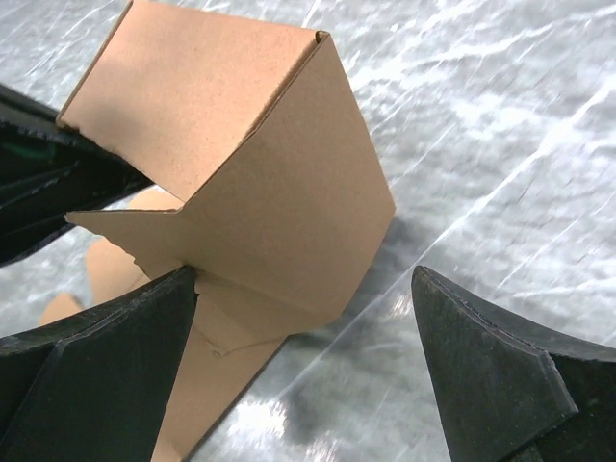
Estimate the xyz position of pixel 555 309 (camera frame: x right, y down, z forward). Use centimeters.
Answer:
(10.1, 3.4, 15.8)

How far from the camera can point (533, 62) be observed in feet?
0.674

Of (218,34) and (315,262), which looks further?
(315,262)

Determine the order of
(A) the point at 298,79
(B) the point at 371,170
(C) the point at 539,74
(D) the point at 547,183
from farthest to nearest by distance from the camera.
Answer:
(C) the point at 539,74 > (D) the point at 547,183 > (B) the point at 371,170 > (A) the point at 298,79

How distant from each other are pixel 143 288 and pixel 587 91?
22.2cm

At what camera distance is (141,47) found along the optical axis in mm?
138

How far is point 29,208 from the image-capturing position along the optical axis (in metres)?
0.152

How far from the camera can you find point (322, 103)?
115 mm

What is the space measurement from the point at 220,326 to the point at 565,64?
224 mm

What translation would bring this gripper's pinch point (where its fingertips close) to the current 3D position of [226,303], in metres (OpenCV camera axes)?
(-0.032, 0.013, 0.009)

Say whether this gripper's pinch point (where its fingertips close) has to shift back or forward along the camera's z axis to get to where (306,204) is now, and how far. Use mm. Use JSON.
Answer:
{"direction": "back", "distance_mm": 23}

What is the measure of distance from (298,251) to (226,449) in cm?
11.4

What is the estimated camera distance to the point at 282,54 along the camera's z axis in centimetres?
10.5

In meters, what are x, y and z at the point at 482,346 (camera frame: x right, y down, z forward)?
(0.038, 0.027, 0.086)

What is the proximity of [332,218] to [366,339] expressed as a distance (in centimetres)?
7.1

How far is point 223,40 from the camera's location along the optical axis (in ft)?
0.387

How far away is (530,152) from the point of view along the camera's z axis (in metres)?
0.187

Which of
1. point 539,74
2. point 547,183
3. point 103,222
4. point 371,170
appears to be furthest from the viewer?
point 539,74

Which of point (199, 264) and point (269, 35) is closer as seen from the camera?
point (269, 35)

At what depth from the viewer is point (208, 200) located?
10.5 centimetres

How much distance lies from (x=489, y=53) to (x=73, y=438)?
251mm

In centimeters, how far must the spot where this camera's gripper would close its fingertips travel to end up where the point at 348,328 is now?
5.0

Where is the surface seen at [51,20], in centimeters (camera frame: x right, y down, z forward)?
(-28.9, -22.9, 41.1)

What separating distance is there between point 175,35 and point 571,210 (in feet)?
0.591

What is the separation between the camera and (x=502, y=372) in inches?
3.00

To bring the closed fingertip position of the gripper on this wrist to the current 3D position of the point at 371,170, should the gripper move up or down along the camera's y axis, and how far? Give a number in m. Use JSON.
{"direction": "up", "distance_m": 0.041}

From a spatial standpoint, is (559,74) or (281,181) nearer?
(281,181)
